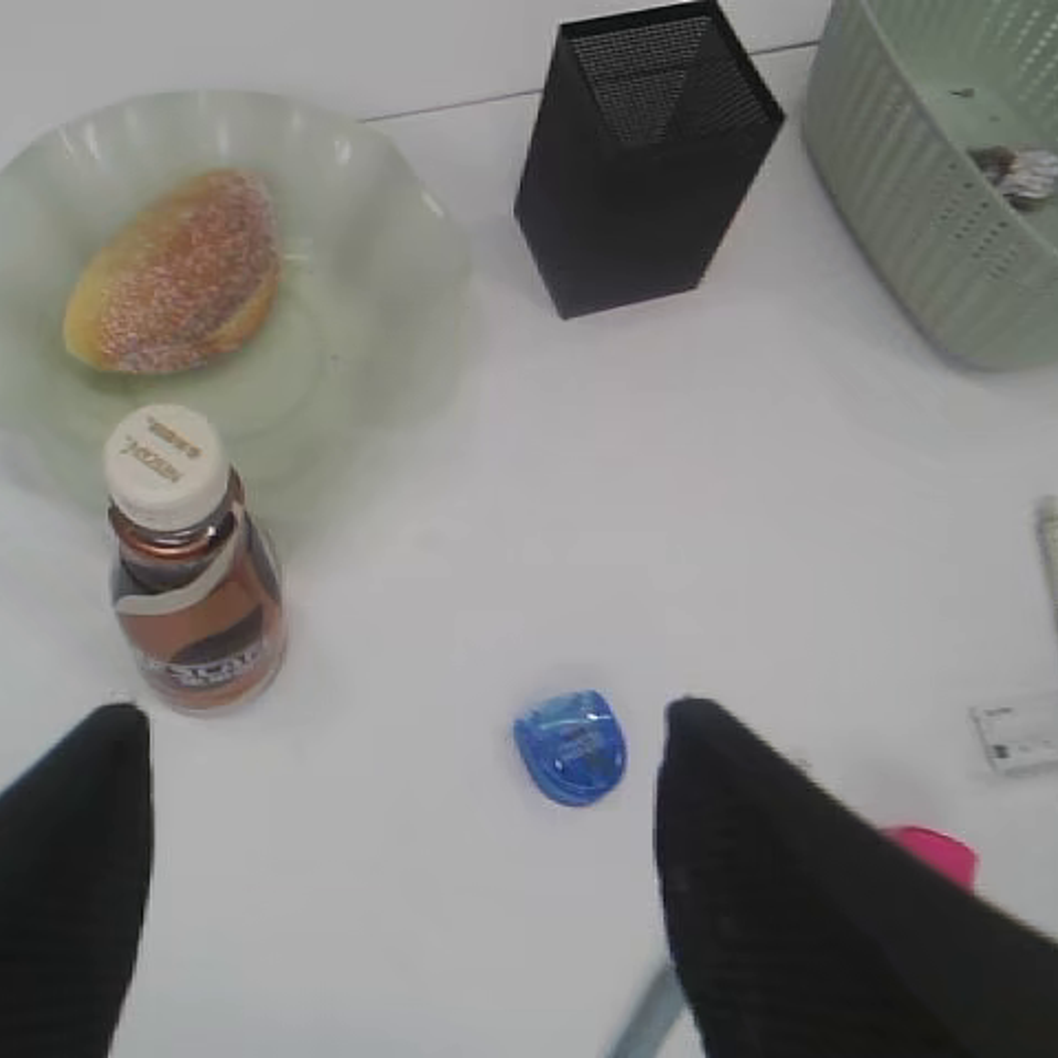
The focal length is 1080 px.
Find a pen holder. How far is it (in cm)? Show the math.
Location: (660, 120)
Endpoints: (523, 178), (777, 133)
Apparent size = √((777 - 523)² + (178 - 133)²) = 258 px
Real size ≈ 11.6 cm
Depth = focal length · real size / apparent size = 1080 · 11.6 / 258 = 48.6 cm
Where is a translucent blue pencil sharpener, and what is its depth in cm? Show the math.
Location: (571, 748)
Endpoints: (549, 698), (598, 797)
Apparent size = √((598 - 549)² + (797 - 698)²) = 110 px
Real size ≈ 3.9 cm
Depth = focal length · real size / apparent size = 1080 · 3.9 / 110 = 38.3 cm
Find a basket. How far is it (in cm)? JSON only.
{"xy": [973, 60], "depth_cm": 58.0}
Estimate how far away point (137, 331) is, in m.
0.436
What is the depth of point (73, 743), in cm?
10.5
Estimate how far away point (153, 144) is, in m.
0.487
